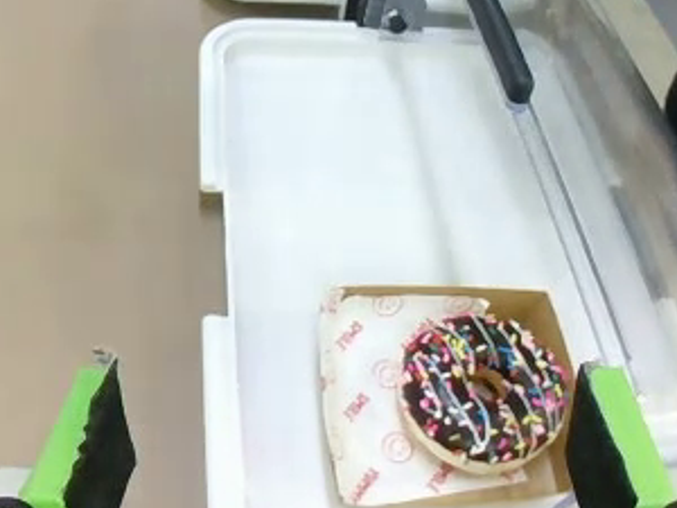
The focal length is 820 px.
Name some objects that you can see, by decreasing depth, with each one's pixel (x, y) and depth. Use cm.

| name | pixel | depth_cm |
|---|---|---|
| chocolate donut | [479, 393] | 41.5 |
| cardboard food tray | [547, 475] | 40.4 |

